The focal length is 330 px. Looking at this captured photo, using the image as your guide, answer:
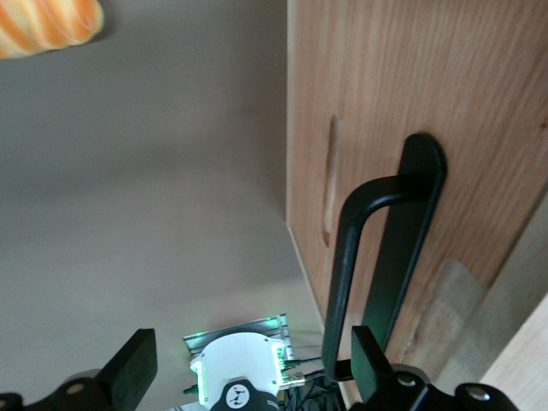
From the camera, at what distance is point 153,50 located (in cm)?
32.6

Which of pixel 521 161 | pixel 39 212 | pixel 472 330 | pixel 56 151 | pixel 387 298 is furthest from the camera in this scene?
pixel 39 212

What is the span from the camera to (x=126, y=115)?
14.07 inches

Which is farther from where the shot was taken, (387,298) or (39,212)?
(39,212)

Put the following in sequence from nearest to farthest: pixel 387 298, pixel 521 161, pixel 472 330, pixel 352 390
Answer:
pixel 521 161
pixel 472 330
pixel 387 298
pixel 352 390

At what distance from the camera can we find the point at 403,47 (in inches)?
5.84

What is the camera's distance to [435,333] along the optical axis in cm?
15.1

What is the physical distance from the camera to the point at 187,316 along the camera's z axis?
0.58 metres

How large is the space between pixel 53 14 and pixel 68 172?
0.568 feet

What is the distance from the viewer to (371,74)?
0.18m

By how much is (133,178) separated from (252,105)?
16.9 cm

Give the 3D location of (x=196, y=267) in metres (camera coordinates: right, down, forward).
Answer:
(-0.124, 0.089, 0.515)

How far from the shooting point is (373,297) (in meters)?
0.21

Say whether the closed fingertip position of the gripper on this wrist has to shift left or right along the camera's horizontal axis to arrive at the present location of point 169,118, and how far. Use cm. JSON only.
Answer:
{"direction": "left", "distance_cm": 10.8}

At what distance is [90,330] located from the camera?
0.56 metres

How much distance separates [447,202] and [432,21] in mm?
70

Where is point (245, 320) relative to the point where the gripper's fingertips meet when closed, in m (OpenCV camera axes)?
(-0.047, 0.155, 0.461)

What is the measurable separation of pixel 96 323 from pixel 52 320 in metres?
0.06

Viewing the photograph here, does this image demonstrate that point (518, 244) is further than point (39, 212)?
No

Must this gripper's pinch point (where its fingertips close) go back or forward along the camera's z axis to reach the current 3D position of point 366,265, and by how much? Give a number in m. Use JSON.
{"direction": "forward", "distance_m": 0.060}

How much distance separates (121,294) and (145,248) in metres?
0.11

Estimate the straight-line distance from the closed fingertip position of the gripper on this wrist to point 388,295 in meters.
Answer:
0.08

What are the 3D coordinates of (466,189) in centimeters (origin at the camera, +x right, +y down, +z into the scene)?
(6.9, -0.8, 12.0)

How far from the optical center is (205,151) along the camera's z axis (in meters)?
0.40

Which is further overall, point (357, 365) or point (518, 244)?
point (357, 365)

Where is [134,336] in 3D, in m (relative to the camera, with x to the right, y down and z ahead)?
(-0.059, 0.052, 0.136)

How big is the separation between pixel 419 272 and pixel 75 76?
354 mm
